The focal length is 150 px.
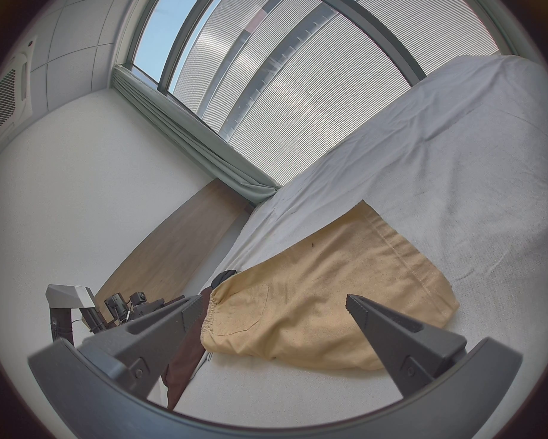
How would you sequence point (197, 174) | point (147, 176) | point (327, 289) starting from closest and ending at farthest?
1. point (327, 289)
2. point (147, 176)
3. point (197, 174)

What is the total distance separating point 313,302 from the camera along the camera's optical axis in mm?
197

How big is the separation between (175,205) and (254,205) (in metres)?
0.690

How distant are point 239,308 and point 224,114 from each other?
136.8 cm

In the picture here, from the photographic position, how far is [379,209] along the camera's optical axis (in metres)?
0.254

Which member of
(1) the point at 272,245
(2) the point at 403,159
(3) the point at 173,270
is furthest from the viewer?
(3) the point at 173,270

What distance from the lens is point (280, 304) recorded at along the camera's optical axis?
0.243 metres

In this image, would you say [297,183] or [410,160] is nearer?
[410,160]

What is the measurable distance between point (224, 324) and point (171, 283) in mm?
695

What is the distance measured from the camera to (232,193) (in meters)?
1.384

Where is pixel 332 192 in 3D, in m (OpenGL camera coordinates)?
(0.181, 0.083, -0.457)

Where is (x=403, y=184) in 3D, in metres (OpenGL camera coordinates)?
(0.245, 0.065, -0.236)

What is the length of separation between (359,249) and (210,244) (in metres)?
1.039

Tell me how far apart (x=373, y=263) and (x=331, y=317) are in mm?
88

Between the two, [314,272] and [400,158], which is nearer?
[314,272]

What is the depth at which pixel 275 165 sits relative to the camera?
4.035ft

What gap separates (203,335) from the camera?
0.309 meters

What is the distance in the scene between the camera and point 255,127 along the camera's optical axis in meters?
1.090

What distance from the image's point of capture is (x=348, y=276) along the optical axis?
0.644ft

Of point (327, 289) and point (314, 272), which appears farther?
point (314, 272)

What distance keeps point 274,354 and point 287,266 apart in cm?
17.6

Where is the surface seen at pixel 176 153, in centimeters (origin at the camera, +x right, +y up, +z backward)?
(-91.1, 62.1, -123.5)

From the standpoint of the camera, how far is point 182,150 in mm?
1264
